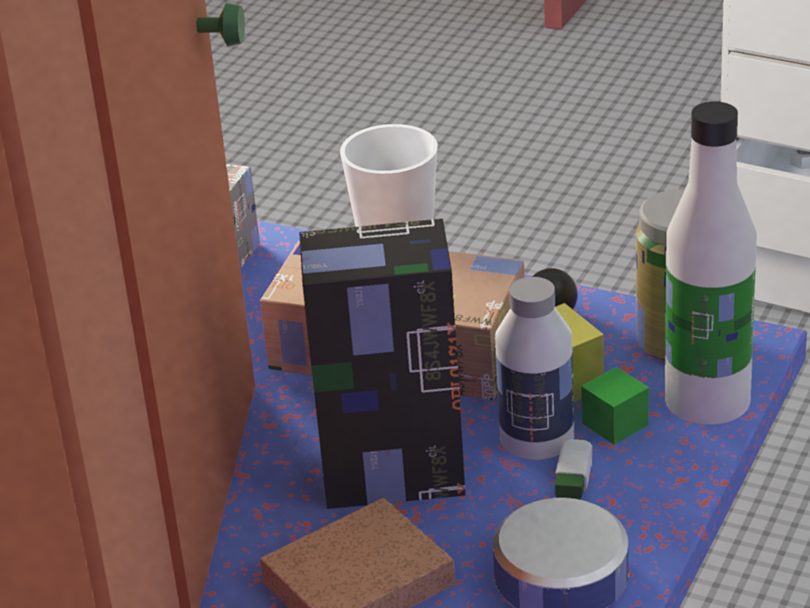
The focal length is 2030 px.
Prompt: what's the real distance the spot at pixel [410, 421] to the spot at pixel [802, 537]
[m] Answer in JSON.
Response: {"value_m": 1.45}

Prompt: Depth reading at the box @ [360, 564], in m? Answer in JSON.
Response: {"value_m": 1.29}

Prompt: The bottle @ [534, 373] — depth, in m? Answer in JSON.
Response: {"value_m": 1.36}

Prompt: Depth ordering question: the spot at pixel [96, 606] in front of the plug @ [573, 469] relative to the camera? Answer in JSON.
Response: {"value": true}

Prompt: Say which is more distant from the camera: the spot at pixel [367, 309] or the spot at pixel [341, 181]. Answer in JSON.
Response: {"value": "spot at pixel [341, 181]"}

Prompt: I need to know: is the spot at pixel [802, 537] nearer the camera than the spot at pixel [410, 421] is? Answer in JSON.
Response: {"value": false}

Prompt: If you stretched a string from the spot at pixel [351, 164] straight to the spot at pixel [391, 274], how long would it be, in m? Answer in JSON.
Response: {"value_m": 0.27}

